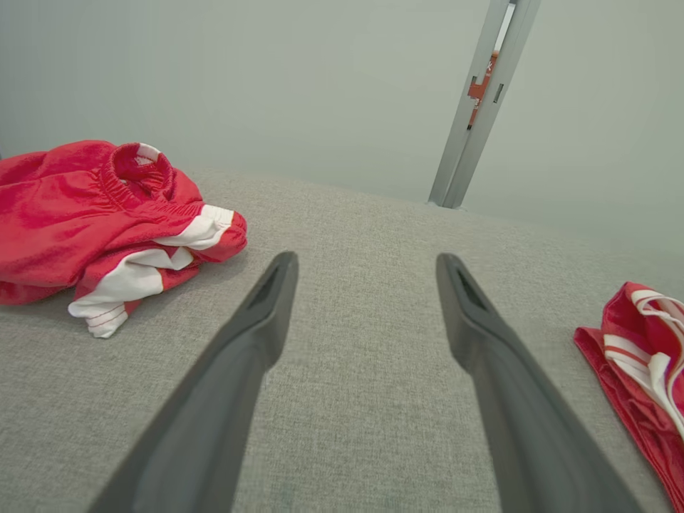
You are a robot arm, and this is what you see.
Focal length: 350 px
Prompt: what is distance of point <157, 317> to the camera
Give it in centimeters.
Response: Roughly 22.8 cm.

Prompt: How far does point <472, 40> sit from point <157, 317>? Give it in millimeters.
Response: It comes to 643 mm.

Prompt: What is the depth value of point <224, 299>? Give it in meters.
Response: It's roughly 0.247 m from the lens.

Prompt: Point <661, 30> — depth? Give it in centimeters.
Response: The depth is 54.4 cm.

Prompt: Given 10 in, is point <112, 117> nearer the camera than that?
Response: no

